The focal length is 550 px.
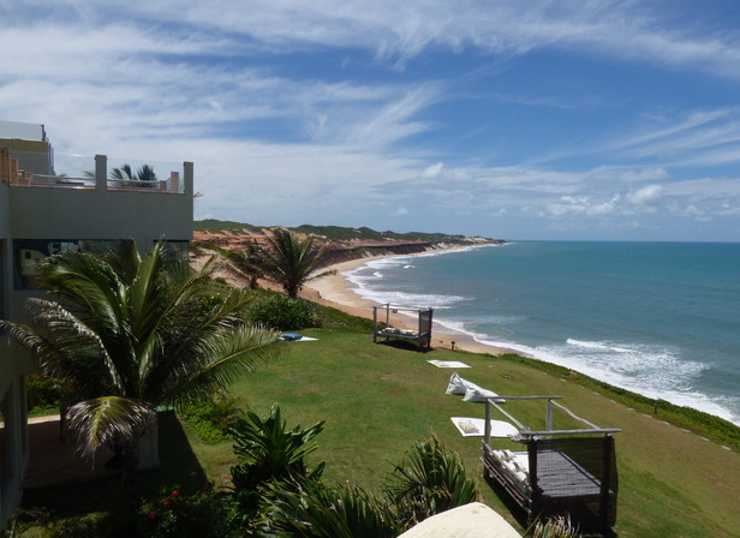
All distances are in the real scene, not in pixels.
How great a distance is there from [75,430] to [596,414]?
12817 mm

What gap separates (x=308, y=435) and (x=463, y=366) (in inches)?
397

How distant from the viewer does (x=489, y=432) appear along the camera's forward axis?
31.8 feet

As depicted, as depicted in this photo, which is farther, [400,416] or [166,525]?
[400,416]

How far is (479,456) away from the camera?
1094 centimetres

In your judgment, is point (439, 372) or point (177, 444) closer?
point (177, 444)

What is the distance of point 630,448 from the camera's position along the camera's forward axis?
12.7m

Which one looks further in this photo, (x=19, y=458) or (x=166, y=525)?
(x=19, y=458)

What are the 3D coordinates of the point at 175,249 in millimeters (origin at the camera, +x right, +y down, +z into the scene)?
(-3957, -394, 11254)

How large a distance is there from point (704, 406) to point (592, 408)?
12.2 m

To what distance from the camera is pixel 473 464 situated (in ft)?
34.6

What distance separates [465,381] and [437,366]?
269 cm

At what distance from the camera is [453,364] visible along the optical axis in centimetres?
1814

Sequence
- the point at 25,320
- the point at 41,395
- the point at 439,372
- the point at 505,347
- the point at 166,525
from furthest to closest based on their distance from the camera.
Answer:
the point at 505,347, the point at 439,372, the point at 41,395, the point at 25,320, the point at 166,525

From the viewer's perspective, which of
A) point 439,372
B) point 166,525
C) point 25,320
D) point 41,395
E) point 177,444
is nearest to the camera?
point 166,525

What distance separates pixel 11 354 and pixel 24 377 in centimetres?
211

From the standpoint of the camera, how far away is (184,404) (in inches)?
333

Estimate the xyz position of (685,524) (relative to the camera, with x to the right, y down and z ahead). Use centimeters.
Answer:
(544, 441, 925)

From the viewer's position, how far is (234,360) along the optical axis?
8619mm

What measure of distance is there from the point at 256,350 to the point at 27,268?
4.26 meters

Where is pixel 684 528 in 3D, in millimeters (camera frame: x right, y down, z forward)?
(5297, 4391, 9034)

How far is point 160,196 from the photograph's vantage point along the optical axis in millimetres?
10674

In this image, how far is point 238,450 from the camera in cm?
853
